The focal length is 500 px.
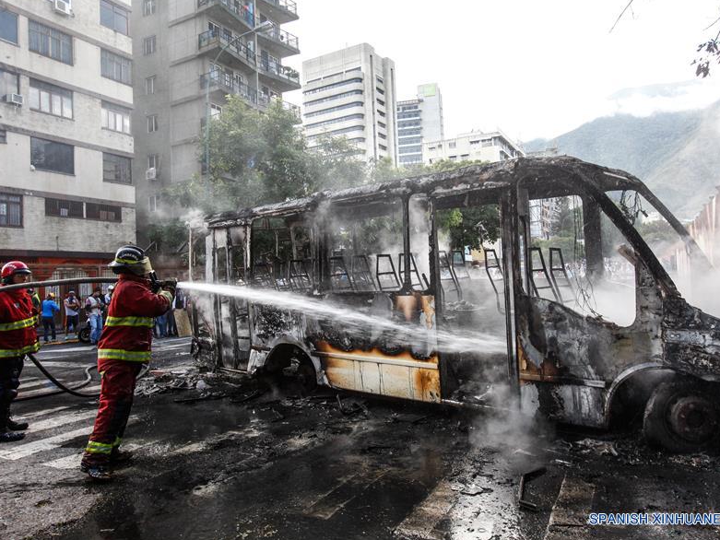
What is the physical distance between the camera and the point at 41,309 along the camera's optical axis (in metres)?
16.0

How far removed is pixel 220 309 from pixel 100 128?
20.2 m

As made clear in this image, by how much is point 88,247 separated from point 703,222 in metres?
24.9

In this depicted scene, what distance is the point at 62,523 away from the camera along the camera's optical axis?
353cm

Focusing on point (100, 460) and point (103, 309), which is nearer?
point (100, 460)

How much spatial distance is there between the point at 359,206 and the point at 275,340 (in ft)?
7.02

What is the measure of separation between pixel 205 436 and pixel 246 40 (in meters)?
31.7

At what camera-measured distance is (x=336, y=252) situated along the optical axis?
6517 mm

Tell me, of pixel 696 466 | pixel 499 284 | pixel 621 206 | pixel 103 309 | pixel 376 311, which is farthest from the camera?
pixel 103 309

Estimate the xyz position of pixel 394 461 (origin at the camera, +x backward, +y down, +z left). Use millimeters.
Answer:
(-4512, 1711, -305)

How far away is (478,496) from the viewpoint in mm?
3750

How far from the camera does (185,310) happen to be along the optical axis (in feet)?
53.7

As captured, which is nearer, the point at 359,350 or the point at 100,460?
the point at 100,460

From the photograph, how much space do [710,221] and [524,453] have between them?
15.4 m

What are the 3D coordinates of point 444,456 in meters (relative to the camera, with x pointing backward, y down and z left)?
(-4.58, 1.69, -0.77)

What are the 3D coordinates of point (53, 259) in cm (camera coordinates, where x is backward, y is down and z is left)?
(-2086, -44, 1267)

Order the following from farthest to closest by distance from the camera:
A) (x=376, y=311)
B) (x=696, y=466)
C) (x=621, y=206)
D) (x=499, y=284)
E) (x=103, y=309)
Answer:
(x=103, y=309) > (x=499, y=284) > (x=376, y=311) > (x=621, y=206) > (x=696, y=466)

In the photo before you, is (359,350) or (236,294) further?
(236,294)

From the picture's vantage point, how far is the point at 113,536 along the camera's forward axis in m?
3.33

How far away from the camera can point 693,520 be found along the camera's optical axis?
326 cm

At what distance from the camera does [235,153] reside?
721 inches

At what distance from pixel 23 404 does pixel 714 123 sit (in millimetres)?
22493

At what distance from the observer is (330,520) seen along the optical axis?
3452 mm
